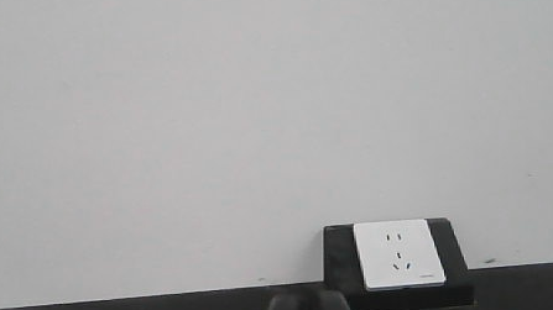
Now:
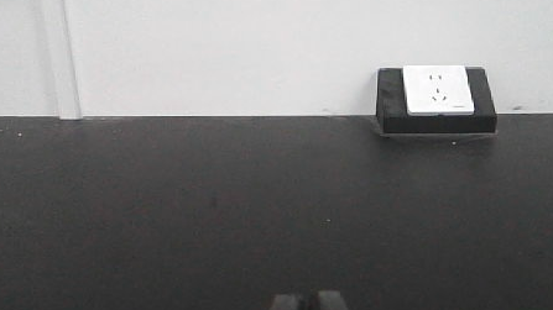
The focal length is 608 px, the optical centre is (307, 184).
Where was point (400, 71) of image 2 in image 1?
[350, 229]
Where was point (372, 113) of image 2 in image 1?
[321, 279]
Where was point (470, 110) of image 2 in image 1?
[441, 280]
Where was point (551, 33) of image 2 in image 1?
[520, 175]
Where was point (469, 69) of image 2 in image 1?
[432, 223]
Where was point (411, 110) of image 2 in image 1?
[369, 284]
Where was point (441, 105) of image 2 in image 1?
[405, 276]
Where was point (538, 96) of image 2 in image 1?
[513, 246]
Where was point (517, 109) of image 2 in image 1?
[490, 262]
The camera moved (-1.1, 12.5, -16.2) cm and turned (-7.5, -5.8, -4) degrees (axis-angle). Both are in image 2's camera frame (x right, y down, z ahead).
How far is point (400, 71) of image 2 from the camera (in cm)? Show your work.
In image 1: (350, 229)
Lens distortion: small
With the camera's turn undone = (350, 229) rotated by (7.5, 5.8, 4) degrees = (412, 154)
Shift in y = 154 - 71 = 83 px
Pixels from centre = 154 - 184 = -30 px
Depth = (focal length · move down - pixels from centre · move ahead) / shift = (608 · 12.5 - (-30) · (-16.2)) / 83 = (7600 - 486) / 83 = 7114 / 83 = 85.7 cm
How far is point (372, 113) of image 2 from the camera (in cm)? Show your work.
In image 1: (321, 279)
Lens distortion: small
With the camera's turn undone = (321, 279) rotated by (7.5, 5.8, 4) degrees = (379, 202)
Shift in y = 202 - 113 = 89 px
Pixels from centre = 202 - 184 = 18 px
Depth = (focal length · move down - pixels from centre · move ahead) / shift = (608 · 12.5 - 18 · (-16.2)) / 89 = (7600 - (-291.6)) / 89 = 7891.6 / 89 = 88.7 cm
